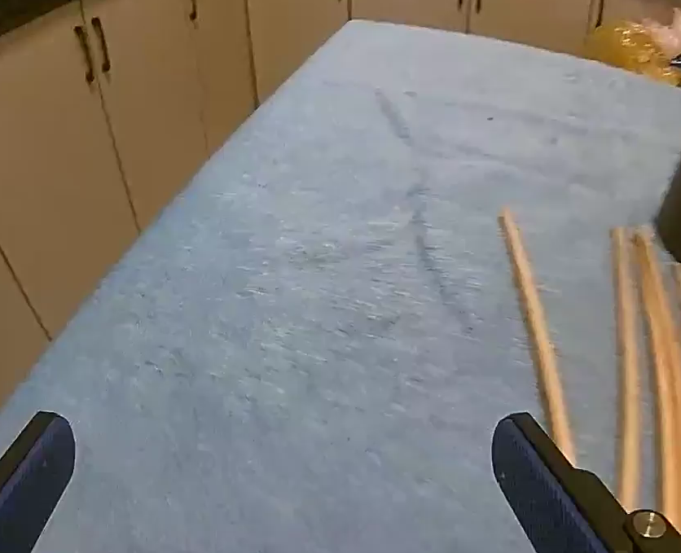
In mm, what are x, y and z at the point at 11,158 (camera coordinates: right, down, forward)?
(-589, -216, 747)

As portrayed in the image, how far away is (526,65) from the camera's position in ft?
1.625

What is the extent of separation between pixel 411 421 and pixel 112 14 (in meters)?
1.070

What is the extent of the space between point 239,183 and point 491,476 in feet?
0.745

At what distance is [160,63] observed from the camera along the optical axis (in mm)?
1115

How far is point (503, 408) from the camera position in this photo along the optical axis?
0.199 meters

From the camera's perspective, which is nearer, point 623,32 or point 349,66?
point 349,66

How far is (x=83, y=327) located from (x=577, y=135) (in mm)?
393

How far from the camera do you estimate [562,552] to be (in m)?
0.076

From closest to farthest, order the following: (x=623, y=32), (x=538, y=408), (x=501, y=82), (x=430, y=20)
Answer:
(x=538, y=408) → (x=501, y=82) → (x=623, y=32) → (x=430, y=20)

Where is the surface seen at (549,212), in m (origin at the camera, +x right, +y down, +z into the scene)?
(0.134, -0.040, 0.300)

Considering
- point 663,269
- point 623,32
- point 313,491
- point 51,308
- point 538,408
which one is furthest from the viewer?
point 51,308

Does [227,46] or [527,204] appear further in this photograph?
[227,46]

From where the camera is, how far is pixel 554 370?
20.5 cm

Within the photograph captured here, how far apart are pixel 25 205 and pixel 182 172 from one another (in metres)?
0.585

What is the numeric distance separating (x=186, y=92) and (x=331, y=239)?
1.175 metres

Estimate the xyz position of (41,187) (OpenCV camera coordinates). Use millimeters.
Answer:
(-580, -175, 841)

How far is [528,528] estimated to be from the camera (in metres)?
0.092

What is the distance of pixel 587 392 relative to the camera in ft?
0.671

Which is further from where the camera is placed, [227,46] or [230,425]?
[227,46]

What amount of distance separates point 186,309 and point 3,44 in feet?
2.528

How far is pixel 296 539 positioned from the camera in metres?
0.157

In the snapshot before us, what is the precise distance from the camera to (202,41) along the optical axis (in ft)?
4.152
